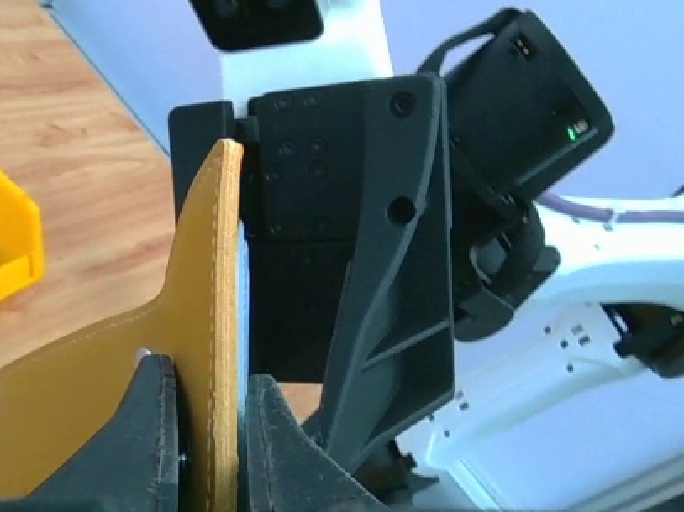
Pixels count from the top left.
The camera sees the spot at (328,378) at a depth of 18.4 centimetres.
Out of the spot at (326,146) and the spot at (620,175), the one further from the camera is the spot at (620,175).
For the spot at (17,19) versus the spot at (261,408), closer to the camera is the spot at (261,408).
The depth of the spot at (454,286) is 33.8 centimetres.
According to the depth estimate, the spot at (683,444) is 87.3 centimetres from the camera.
